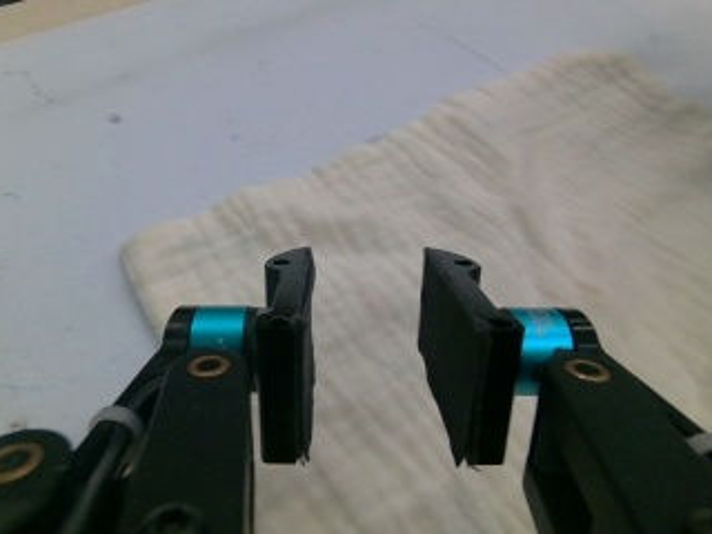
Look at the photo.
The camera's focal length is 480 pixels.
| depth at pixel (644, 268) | 20.6 centimetres |
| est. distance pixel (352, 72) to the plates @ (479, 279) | plates not visible |
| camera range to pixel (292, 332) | 7.6 centimetres |
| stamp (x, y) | not visible |
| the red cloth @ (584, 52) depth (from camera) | not in frame |
